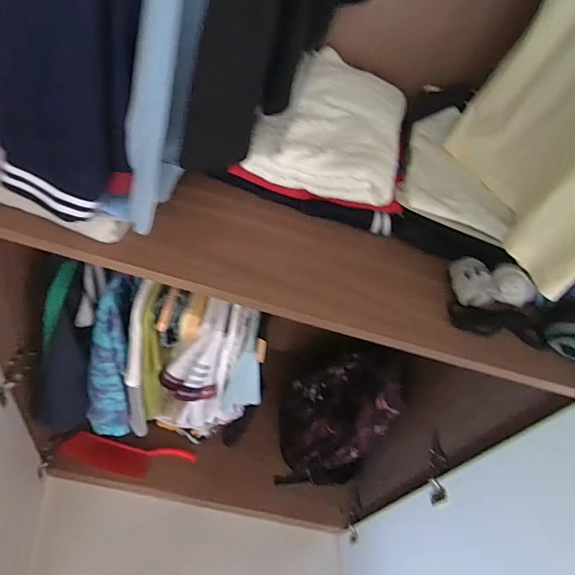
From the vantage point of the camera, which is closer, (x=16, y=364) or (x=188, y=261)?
(x=188, y=261)

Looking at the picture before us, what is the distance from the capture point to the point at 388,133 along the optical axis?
0.674 m

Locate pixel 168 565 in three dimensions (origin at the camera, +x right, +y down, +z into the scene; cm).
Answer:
(-30.5, 71.3, 117.2)

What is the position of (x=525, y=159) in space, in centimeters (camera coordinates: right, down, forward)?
(33.7, -18.2, 58.8)

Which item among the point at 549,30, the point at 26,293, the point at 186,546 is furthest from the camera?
the point at 186,546

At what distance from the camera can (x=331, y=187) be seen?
0.615 metres

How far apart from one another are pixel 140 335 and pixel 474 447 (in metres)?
0.658

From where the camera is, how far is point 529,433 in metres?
0.726

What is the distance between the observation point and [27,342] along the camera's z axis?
821 millimetres

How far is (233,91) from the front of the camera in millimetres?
597

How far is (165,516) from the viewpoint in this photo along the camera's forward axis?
1212mm

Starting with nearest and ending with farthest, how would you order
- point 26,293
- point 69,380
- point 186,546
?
point 26,293 < point 69,380 < point 186,546

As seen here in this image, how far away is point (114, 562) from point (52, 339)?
0.714m

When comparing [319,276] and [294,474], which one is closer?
[319,276]

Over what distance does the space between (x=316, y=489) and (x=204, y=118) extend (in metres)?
1.061

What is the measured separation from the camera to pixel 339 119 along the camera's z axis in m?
0.658

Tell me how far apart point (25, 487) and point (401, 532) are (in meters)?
0.880

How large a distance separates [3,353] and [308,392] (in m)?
0.807

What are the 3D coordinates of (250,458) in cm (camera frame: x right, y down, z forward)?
(-10.6, 49.1, 128.6)

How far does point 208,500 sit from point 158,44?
1.217m

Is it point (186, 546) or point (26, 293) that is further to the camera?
point (186, 546)

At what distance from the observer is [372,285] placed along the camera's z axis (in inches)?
24.50

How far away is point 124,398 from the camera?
91.1 centimetres
